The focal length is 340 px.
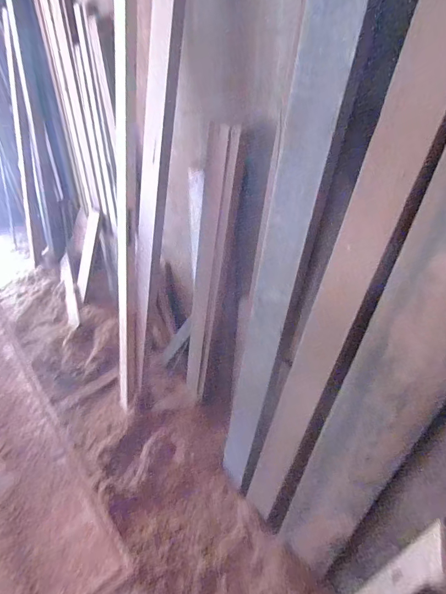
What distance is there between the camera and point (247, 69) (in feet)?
2.81

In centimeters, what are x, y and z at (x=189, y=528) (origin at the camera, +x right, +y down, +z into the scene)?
(-11.7, 79.9, 118.4)

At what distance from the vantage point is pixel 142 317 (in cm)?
125.1

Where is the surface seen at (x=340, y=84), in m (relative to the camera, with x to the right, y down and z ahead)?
(0.189, -0.342, 0.553)

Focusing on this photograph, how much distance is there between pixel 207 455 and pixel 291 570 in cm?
44.0

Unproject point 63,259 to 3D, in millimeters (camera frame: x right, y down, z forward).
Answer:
(-959, -224, 2070)

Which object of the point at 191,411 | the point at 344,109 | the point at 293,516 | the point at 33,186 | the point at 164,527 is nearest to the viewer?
the point at 344,109

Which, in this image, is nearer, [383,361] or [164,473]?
[383,361]

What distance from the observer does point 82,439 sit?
139.3cm

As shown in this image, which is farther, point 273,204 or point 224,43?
point 224,43

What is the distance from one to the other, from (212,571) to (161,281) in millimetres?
1083

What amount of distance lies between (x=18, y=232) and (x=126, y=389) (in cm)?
177.7

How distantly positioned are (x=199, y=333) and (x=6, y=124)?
158.8 centimetres

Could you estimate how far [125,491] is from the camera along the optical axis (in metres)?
1.26

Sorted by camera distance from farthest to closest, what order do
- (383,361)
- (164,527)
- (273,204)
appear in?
(164,527) > (273,204) > (383,361)

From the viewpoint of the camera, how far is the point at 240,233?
3.317 feet

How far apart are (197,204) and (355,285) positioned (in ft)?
2.06

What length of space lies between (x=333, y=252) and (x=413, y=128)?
24.3 centimetres

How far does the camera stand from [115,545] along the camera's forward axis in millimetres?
596

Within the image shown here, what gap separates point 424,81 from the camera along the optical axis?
1.574 feet

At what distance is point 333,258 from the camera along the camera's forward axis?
2.236 ft

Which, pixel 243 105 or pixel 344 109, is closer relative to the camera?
pixel 344 109

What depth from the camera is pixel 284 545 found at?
1.08 meters
